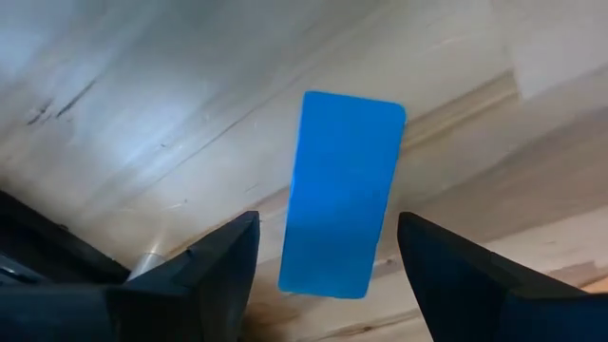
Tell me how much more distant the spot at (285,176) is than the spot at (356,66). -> 24 mm.
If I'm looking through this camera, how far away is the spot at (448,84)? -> 81 mm.
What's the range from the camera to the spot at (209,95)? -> 87 mm.
